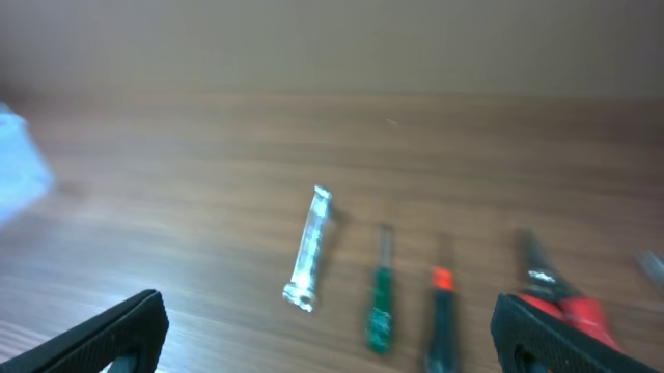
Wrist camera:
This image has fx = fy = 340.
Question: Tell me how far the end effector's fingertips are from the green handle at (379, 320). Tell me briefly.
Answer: It measures 17.3cm.

